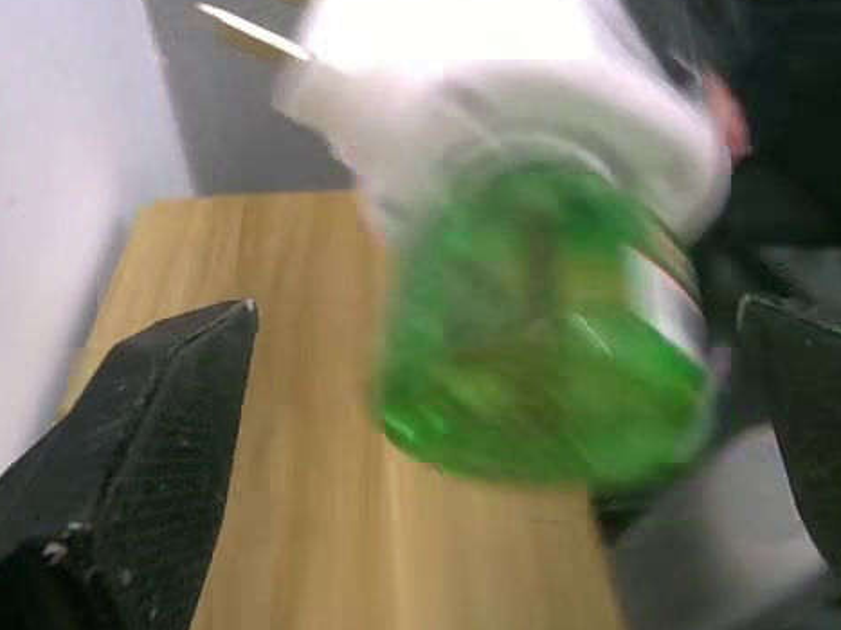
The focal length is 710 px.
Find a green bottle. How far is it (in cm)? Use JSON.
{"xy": [553, 378], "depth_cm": 8.1}
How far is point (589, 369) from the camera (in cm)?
7.9
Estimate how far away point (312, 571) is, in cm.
34.7
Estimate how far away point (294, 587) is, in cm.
34.1
